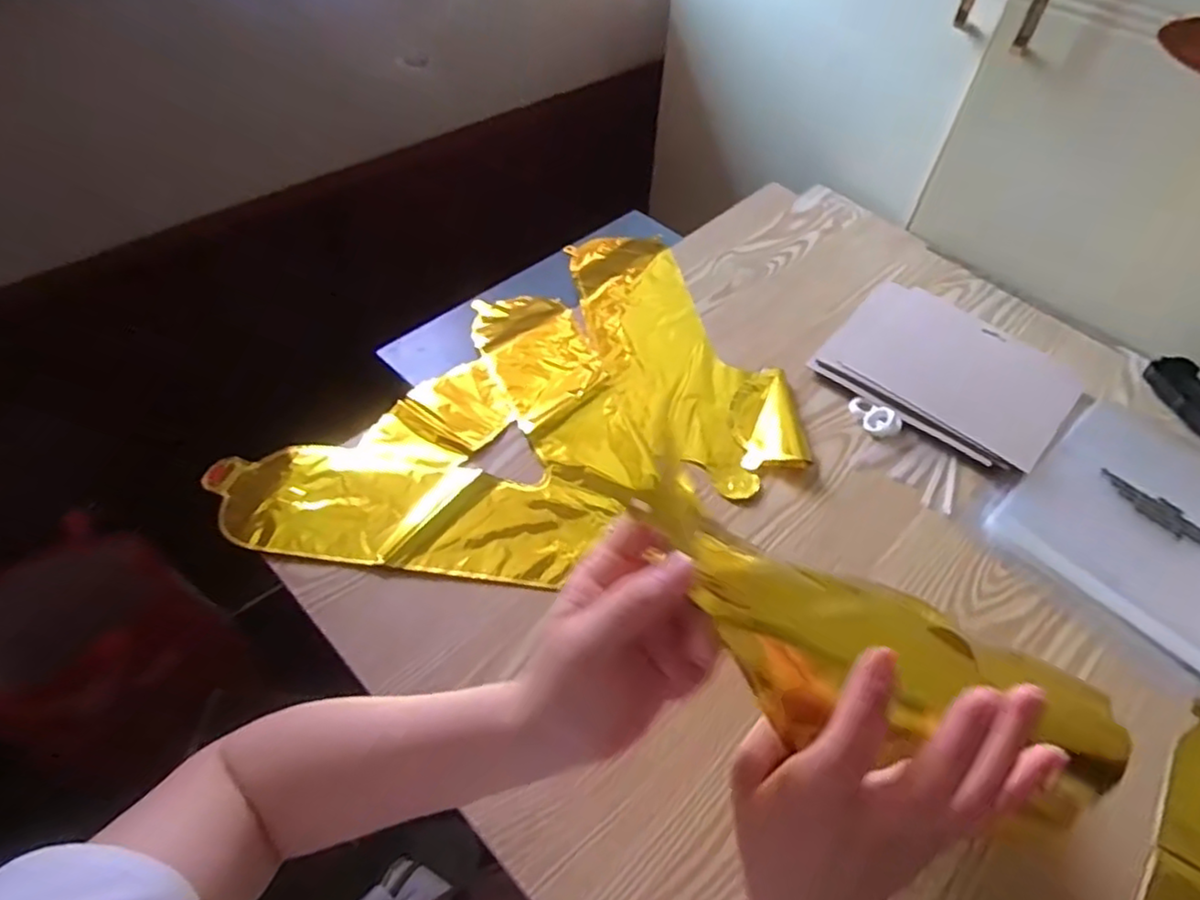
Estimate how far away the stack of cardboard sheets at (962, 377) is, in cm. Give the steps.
Endpoints: (848, 318), (1057, 432)
Real size ≈ 24.0 cm
Size in pixels = √((1057 - 848)² + (432 - 318)²) = 238 px
Focal length ≈ 680 px
Distance from the camera = focal length · real size / size in pixels = 680 · 24.0 / 238 = 68.6 cm
